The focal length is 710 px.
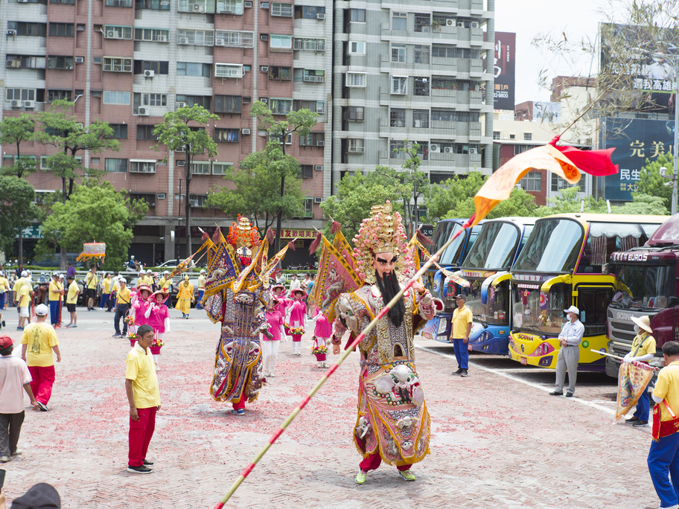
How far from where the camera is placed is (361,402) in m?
7.66

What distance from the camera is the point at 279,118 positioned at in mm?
51501

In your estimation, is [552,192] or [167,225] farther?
[552,192]

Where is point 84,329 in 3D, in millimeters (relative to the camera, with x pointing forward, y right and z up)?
(22721, -8073, -2369)

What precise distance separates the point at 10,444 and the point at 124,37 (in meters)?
46.4

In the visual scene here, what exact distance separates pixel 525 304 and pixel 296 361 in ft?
17.8

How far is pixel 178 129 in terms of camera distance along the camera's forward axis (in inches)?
1764

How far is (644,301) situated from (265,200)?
33.8m

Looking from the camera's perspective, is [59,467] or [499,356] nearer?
[59,467]

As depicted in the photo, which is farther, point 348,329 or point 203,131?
point 203,131

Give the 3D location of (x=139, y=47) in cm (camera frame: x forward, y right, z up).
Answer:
(5016, -1399, 1446)

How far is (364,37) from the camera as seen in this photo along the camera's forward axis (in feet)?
170

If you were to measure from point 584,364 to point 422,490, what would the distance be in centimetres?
860

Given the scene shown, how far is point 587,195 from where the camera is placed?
5555 centimetres

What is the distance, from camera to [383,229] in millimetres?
7744

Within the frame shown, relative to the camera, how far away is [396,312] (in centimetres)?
750

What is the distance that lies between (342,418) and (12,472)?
461cm

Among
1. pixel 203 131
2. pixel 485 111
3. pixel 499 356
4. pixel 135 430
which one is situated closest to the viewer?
pixel 135 430

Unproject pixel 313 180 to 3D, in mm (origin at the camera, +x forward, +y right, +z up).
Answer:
(52156, -1927, 5408)

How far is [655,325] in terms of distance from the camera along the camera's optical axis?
1234 cm

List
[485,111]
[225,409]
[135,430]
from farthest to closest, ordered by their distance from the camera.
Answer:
[485,111] → [225,409] → [135,430]

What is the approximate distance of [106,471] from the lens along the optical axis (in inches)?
305

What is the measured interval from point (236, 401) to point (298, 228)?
41.8 meters
